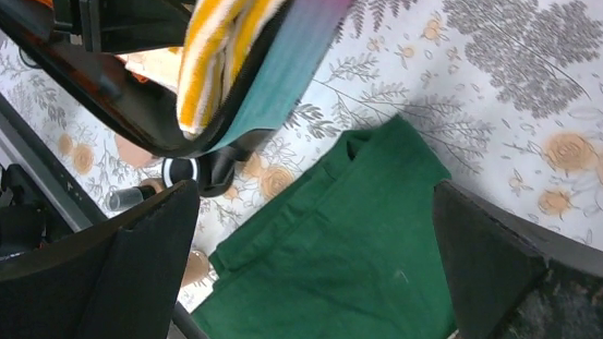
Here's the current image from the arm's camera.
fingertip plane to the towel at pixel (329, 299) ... 3.8 cm.
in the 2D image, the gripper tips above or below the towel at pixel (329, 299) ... Above.
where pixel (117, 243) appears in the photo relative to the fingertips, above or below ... Below.
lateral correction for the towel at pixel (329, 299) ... Right.
